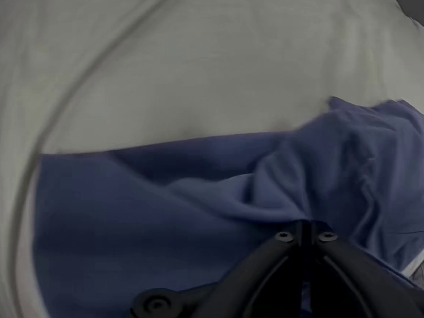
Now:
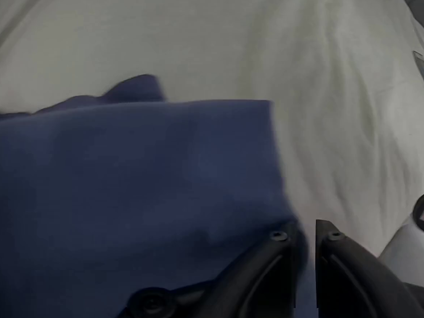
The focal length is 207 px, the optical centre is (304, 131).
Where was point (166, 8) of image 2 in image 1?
[261, 55]
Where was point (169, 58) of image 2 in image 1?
[274, 96]
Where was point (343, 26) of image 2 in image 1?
[388, 69]
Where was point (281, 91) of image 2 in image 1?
hidden
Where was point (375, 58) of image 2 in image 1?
[415, 95]
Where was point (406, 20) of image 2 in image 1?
out of view
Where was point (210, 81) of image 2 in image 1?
[306, 116]
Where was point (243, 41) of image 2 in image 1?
[322, 85]
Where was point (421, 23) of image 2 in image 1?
out of view
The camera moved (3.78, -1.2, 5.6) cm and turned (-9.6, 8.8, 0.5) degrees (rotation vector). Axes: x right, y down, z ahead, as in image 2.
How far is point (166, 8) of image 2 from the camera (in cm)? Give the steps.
Same point in image 1: (261, 55)
Lens distortion: too large to triangulate
Depth by eye ≈ 12.6 cm
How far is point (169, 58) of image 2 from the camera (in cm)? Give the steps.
Same point in image 1: (274, 96)
Lens distortion: too large to triangulate
Depth by eye ≈ 12.0 cm
